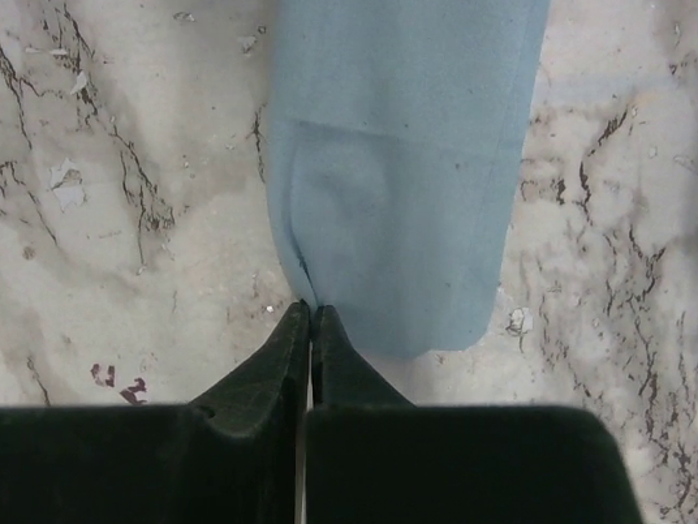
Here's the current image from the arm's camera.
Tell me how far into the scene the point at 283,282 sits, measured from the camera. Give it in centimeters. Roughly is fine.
about 15 cm
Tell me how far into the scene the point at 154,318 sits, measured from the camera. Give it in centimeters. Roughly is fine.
about 16 cm
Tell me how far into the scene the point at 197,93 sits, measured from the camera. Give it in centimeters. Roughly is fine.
about 14 cm
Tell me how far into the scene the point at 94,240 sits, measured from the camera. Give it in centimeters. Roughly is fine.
about 15 cm
